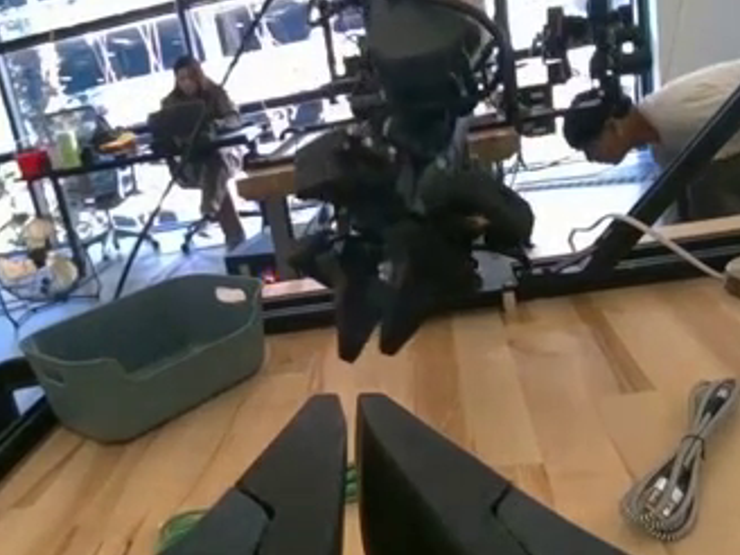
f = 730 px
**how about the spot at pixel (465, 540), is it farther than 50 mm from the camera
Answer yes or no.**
yes

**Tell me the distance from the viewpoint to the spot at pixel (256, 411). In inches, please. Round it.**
That's 23 in.

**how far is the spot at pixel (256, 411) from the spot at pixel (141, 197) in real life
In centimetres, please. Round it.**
Somewhere around 363 cm.

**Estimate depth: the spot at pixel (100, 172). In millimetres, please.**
It's 3947 mm away.

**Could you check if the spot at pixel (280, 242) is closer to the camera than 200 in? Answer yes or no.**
yes

